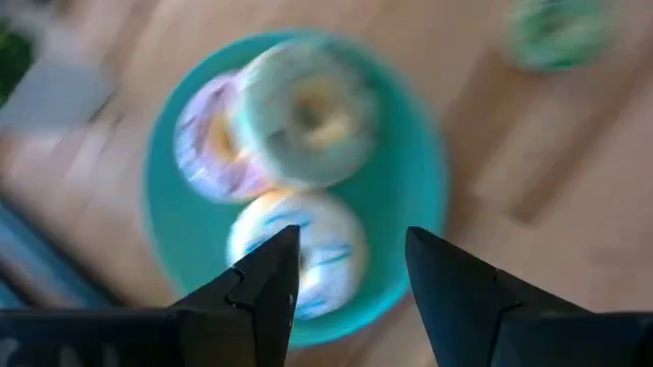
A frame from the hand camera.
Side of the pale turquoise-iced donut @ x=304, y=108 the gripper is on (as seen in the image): right
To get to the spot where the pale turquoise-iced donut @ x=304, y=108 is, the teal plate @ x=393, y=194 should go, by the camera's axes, 5 cm to the left, 5 cm up and 3 cm back.
